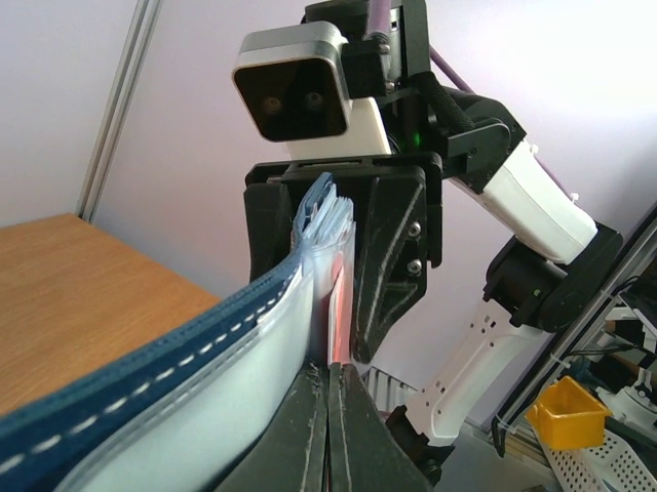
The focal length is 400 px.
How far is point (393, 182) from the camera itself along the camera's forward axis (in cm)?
16.9

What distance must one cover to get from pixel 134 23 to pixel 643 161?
3.135ft

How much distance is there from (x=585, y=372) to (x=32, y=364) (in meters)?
1.445

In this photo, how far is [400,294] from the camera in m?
0.183

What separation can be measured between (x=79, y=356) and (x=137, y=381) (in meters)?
0.610

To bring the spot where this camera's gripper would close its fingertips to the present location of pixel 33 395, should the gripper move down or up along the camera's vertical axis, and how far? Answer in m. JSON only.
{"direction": "down", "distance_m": 0.149}

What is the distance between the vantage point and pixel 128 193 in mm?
872

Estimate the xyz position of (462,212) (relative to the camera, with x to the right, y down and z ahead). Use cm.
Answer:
(25.9, -5.7, 75.8)

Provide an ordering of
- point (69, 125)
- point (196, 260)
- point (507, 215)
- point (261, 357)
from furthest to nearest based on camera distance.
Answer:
point (196, 260) → point (69, 125) → point (507, 215) → point (261, 357)

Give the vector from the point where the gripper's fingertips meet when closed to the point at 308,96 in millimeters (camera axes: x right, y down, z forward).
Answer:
(-7, -93, 67)

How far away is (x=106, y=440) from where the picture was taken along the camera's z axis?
0.166ft

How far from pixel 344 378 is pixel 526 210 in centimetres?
32.2

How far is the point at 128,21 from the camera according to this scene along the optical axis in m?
0.751

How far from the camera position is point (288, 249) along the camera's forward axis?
0.168 m

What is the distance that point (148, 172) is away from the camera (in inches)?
33.53

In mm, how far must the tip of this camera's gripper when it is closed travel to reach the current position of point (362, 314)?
45

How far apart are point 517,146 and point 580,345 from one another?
0.616 metres

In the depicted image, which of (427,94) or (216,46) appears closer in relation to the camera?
(427,94)

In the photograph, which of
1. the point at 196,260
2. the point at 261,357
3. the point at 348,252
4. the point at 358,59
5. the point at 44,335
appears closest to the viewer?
the point at 261,357

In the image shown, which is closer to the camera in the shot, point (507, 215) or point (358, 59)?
point (358, 59)

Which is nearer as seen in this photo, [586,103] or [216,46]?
[586,103]

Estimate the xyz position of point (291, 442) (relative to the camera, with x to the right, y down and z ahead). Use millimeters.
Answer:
(-5, 30, 60)

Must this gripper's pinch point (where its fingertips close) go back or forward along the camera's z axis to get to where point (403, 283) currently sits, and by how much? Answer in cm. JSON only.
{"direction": "forward", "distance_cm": 9.1}

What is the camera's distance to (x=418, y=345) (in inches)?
33.46

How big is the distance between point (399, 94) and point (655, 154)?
2.221 feet

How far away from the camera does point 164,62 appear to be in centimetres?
78.7

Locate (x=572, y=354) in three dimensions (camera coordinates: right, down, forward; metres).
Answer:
(0.467, 0.210, 0.752)
